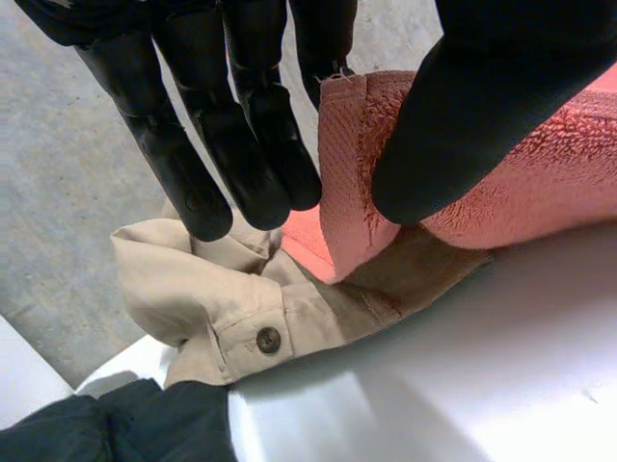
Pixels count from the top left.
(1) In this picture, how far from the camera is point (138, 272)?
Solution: roughly 13.9 inches
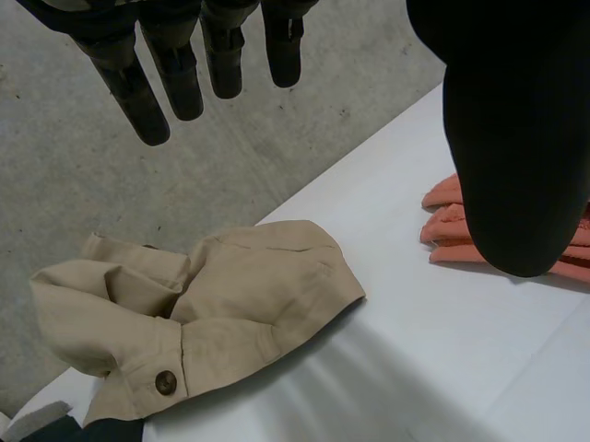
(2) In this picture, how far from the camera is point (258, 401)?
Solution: roughly 10.8 inches
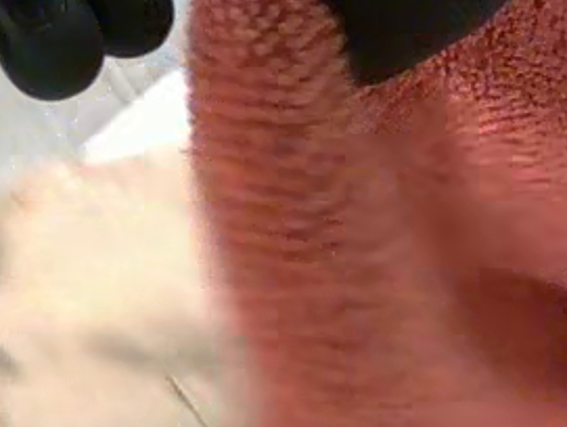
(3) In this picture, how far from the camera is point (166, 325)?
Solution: roughly 13.0 inches
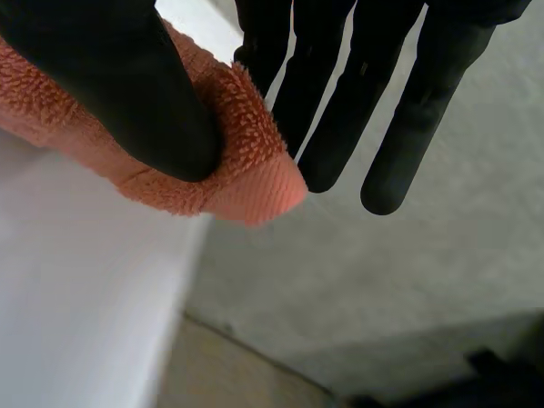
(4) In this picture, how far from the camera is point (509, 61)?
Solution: roughly 22.9 inches
